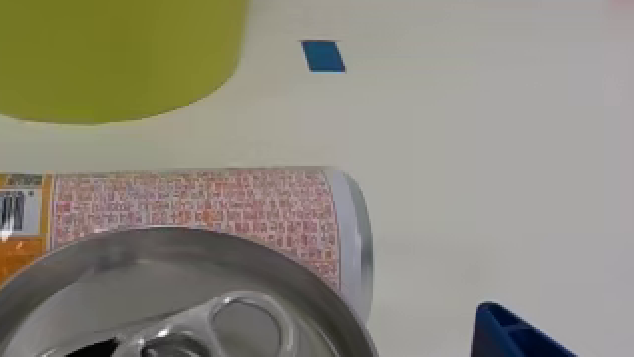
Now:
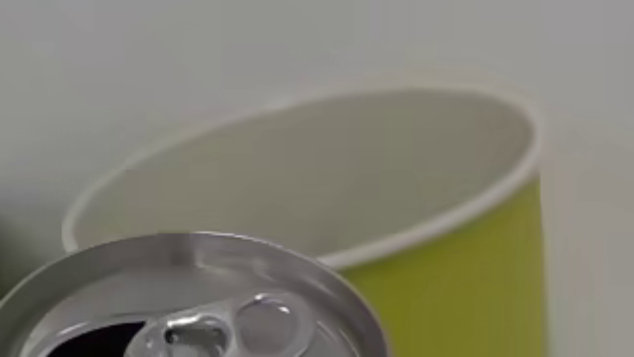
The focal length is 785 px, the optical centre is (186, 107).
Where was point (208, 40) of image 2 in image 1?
out of view
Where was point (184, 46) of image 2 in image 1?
out of view
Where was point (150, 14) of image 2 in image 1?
out of view
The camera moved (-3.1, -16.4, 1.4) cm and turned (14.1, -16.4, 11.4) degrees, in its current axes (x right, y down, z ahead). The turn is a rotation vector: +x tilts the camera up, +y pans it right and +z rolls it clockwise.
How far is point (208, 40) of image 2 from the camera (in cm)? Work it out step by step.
Same point in image 1: out of view, so can't triangulate
Estimated depth ~ 41.7 cm
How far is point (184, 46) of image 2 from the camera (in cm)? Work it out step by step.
Same point in image 1: out of view, so can't triangulate
Estimated depth ~ 41.9 cm
